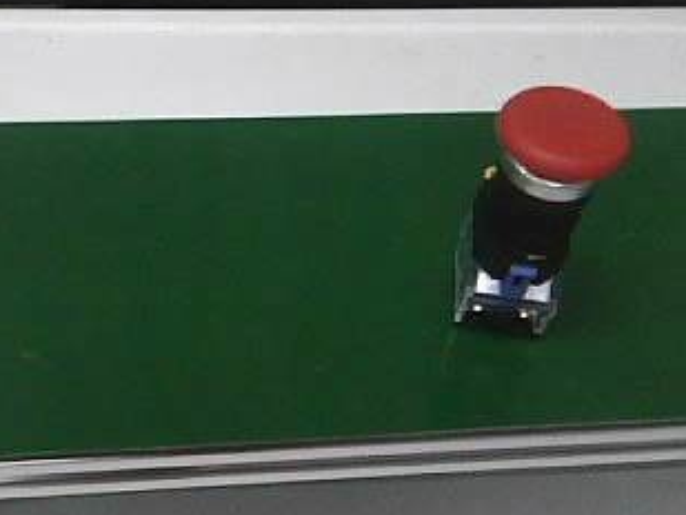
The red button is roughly 3.7 centimetres across.
